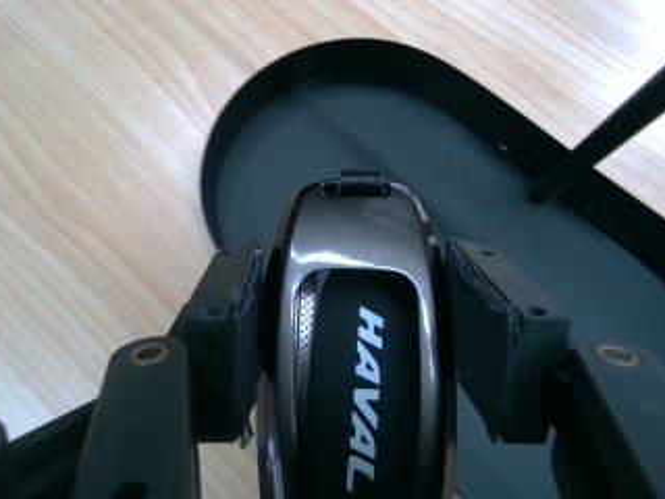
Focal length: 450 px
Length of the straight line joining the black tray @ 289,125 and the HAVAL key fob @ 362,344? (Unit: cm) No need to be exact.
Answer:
About 20 cm
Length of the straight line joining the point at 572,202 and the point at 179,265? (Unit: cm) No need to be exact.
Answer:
About 21 cm
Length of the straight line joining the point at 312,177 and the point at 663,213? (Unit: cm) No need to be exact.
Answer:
About 19 cm
